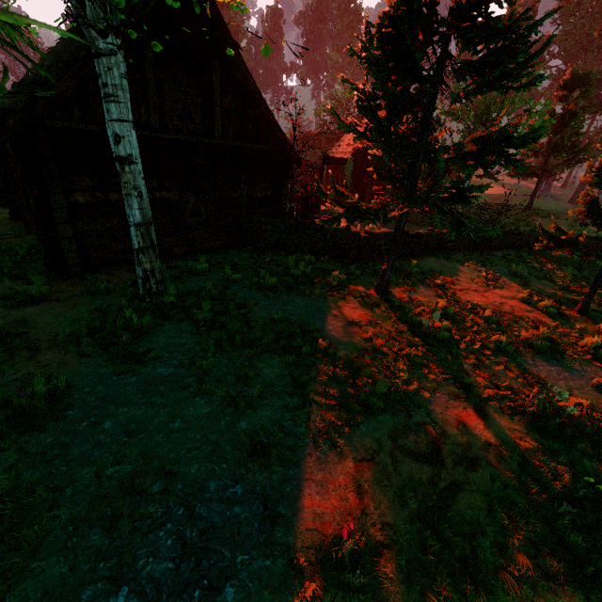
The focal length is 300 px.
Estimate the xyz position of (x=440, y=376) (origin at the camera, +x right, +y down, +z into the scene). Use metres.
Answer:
(2.74, 1.49, 5.91)

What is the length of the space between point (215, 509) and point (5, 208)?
18.6 meters

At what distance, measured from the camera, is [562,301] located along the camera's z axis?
395 inches

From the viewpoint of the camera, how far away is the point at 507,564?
343cm

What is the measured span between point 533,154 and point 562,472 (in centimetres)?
3401

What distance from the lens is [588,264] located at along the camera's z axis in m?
15.4

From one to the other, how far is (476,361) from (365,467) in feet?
13.3

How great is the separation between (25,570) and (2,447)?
1.66 metres

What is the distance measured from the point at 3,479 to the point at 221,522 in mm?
2414

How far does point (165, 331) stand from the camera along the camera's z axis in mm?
6219

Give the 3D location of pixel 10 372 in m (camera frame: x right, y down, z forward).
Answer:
(-4.64, 1.13, 4.81)

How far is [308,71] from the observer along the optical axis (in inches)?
2872

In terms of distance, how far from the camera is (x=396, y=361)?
20.4 ft

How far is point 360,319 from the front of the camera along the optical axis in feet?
24.9

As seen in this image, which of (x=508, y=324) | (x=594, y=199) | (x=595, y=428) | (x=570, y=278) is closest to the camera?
(x=595, y=428)

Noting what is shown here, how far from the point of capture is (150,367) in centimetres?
520

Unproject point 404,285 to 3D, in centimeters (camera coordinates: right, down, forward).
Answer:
(348, -52, 1009)

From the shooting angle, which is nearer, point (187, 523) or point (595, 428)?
point (187, 523)

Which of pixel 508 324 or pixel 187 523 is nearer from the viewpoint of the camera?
pixel 187 523

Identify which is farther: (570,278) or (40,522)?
(570,278)

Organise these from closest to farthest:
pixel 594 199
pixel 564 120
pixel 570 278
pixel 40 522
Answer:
pixel 40 522 → pixel 594 199 → pixel 570 278 → pixel 564 120

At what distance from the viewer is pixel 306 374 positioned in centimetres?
547

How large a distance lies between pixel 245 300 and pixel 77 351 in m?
3.60
